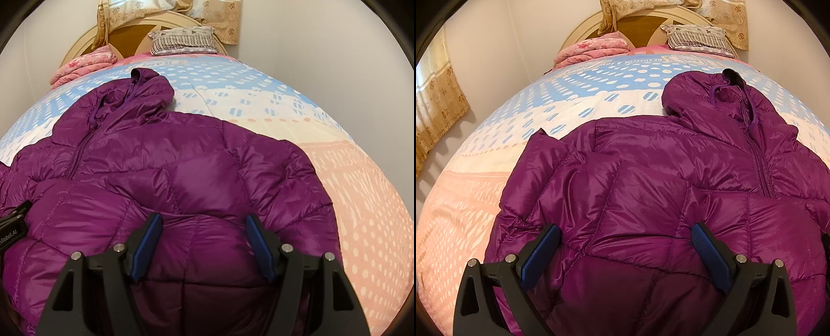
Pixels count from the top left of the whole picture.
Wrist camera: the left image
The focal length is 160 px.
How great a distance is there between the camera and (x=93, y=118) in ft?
0.653

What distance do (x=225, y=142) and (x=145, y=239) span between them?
12.2cm

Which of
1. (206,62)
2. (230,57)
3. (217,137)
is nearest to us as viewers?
(217,137)

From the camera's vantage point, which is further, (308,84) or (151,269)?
(308,84)

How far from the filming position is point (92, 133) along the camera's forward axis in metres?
0.167

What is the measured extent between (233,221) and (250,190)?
0.026 metres

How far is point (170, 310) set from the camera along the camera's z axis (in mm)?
62

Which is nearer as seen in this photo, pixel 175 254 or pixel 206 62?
pixel 175 254

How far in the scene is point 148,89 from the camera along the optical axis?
244 mm

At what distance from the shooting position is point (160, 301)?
65mm

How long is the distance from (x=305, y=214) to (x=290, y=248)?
0.041 metres

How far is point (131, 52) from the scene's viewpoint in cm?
104.3

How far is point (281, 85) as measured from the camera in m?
0.435

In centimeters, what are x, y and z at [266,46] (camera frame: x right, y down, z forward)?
(69.8, -140.3, 117.9)

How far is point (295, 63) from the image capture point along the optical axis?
1049mm

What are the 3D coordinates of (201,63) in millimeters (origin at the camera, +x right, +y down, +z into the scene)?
(-5, -525, 599)

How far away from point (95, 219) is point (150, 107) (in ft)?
0.498
